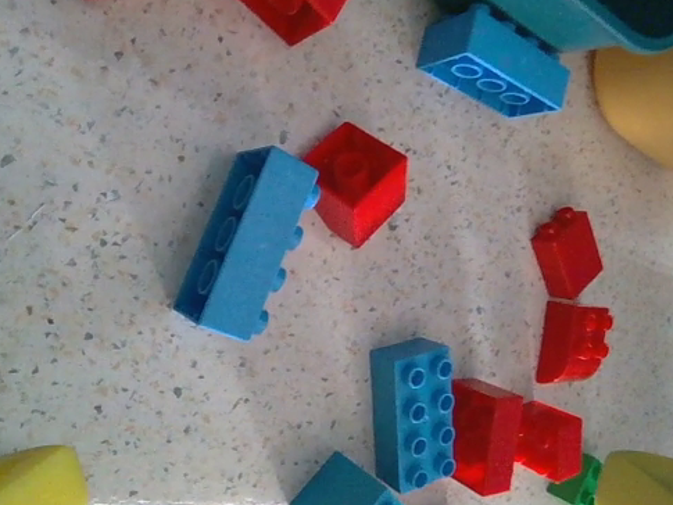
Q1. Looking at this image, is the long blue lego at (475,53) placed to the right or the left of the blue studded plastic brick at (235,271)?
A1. right

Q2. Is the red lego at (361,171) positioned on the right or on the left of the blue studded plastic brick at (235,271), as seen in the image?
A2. right

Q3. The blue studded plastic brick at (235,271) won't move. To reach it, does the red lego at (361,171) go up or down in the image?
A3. down

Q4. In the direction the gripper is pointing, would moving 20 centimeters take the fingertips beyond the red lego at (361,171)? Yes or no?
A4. yes

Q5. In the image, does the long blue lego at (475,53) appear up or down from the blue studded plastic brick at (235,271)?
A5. up

